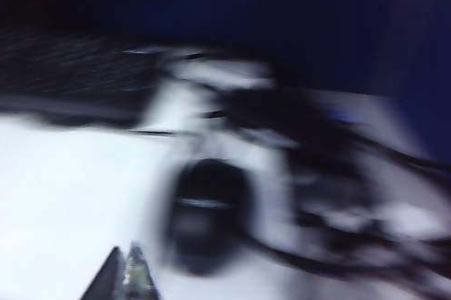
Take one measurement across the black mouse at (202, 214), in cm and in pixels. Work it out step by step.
Actual size ≈ 4.4 cm
Edge pixels: (172, 205), (239, 227)
Apparent size = √((239 - 172)² + (227 - 205)²) = 71 px
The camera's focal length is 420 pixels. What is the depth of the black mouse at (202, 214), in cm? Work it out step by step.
Distance = focal length · actual size / apparent size = 420 · 4.4 / 71 = 26.0 cm
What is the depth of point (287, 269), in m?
0.268
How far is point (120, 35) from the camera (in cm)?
65.3
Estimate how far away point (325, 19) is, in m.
0.598
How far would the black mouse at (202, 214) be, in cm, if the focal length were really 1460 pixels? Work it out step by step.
Distance = focal length · actual size / apparent size = 1460 · 4.4 / 71 = 90.5 cm
